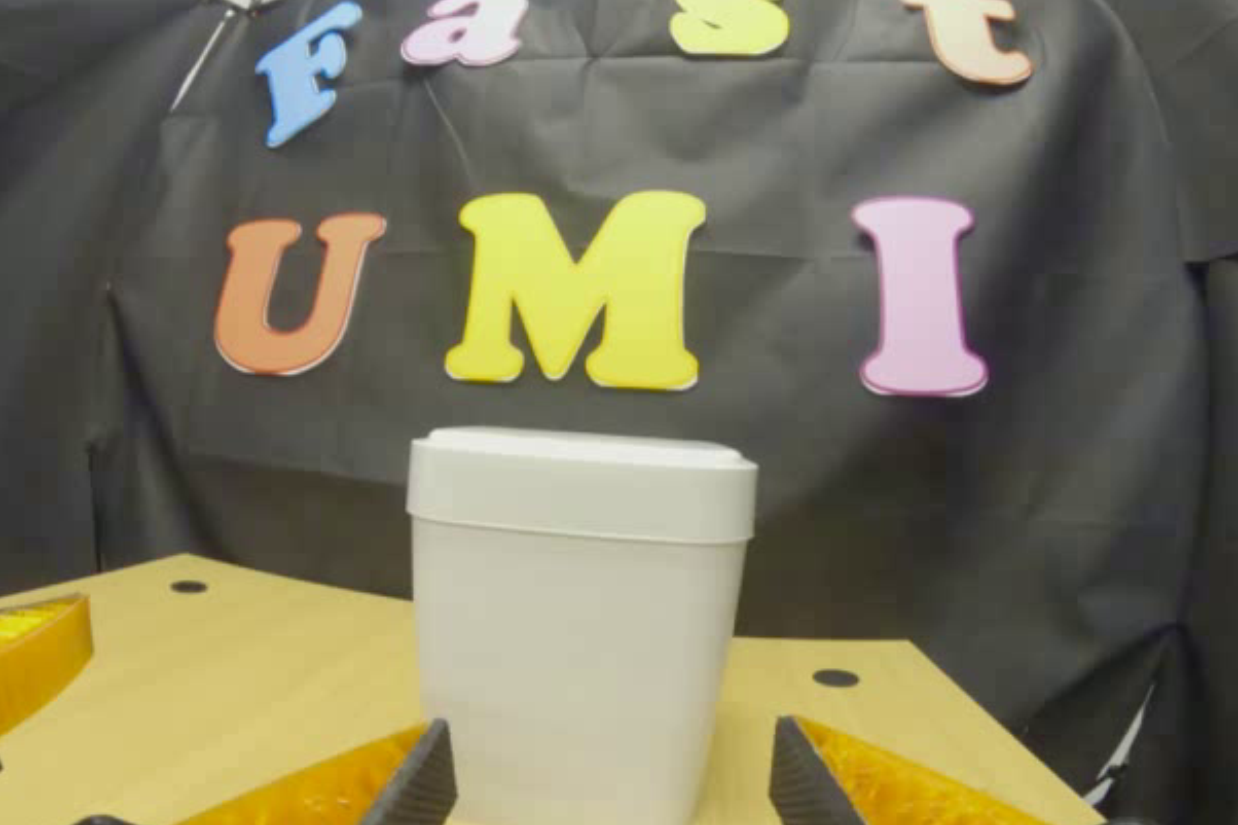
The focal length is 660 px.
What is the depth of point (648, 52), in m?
0.867
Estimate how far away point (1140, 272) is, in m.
0.685
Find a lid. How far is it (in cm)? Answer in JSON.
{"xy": [494, 476], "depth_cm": 34.7}
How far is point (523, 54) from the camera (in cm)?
89.7
